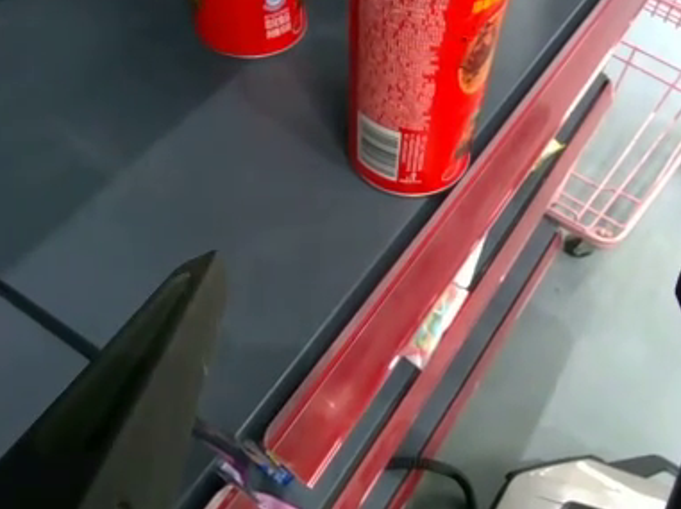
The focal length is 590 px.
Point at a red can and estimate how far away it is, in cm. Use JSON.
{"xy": [426, 13], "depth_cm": 22.6}
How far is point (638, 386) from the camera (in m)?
1.326
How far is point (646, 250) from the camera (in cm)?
149.7
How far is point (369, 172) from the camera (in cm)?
30.6
